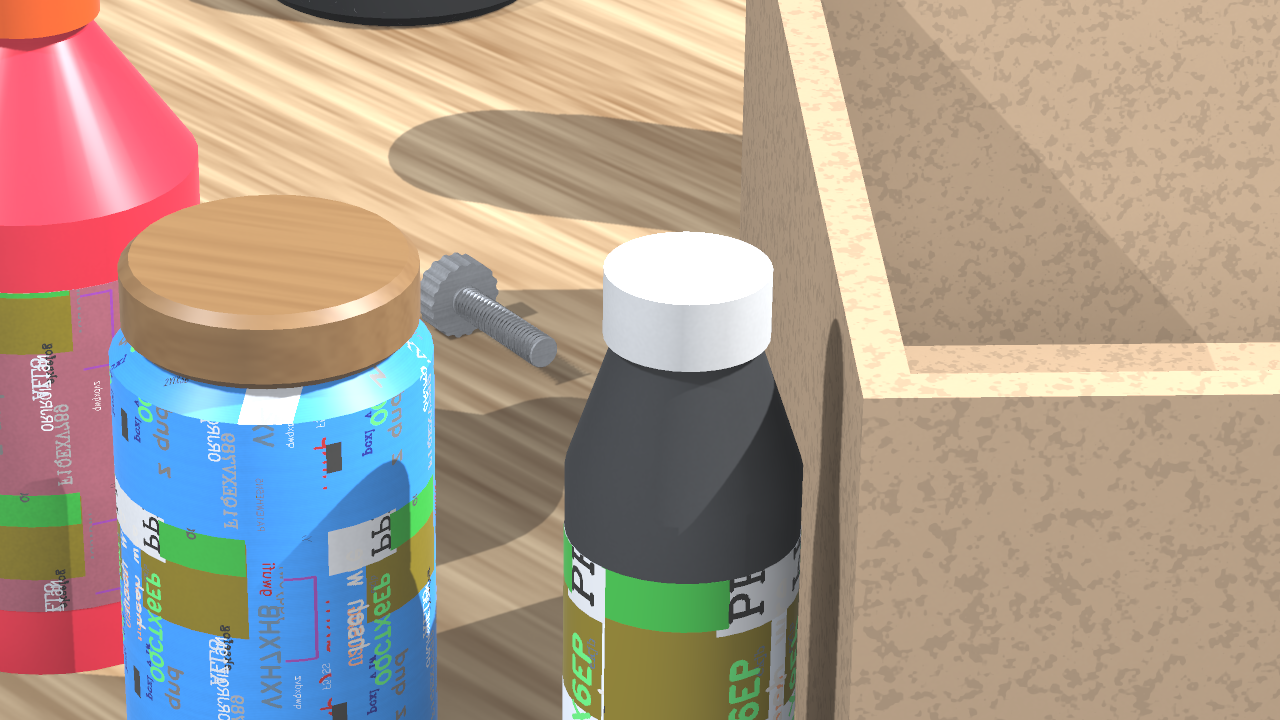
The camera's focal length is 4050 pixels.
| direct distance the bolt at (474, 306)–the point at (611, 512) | 25.1 cm. |
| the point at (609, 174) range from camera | 106.1 cm. |
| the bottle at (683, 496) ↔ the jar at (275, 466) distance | 7.8 cm. |
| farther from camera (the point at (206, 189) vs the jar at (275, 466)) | The point at (206, 189). |
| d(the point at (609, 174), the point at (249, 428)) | 33.9 cm. |
